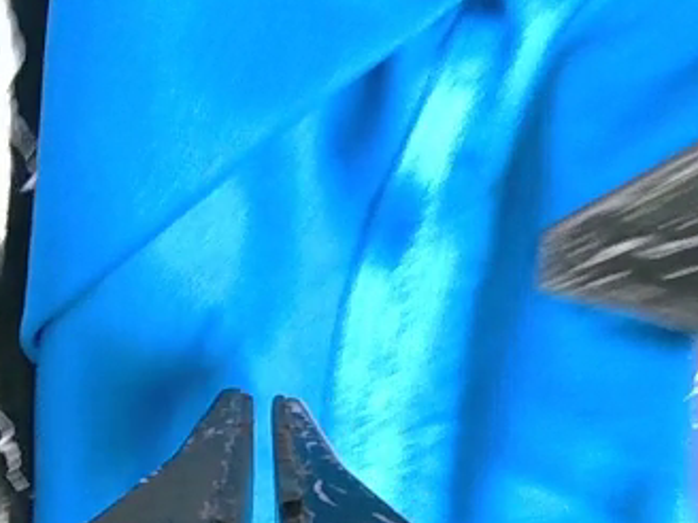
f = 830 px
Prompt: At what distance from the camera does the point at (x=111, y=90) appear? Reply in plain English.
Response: I'd say 0.131m.

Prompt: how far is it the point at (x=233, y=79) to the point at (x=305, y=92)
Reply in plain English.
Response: 0.014m

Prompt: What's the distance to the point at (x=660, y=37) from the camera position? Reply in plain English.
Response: Estimated at 0.187m.

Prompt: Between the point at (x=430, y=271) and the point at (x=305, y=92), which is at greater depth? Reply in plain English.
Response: My answer is the point at (x=430, y=271).

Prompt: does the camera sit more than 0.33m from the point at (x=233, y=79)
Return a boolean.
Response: false

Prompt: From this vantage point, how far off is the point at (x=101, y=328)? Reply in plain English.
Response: About 0.138m.

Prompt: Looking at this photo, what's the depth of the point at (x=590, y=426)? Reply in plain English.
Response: It's about 0.180m away.

